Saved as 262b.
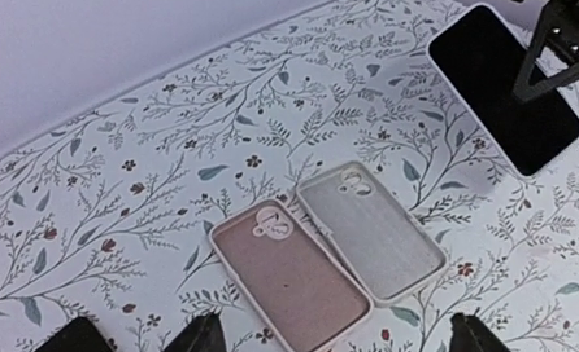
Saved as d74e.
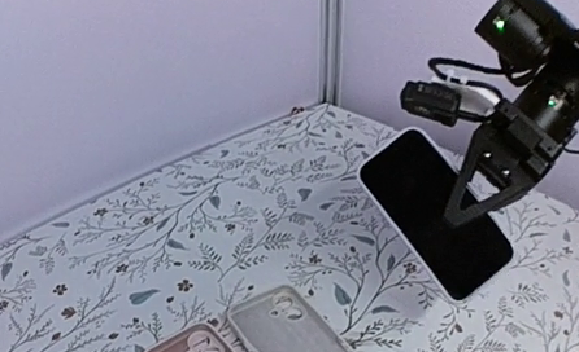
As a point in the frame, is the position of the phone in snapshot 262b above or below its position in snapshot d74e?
above
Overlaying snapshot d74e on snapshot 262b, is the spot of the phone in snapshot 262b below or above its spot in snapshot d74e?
above
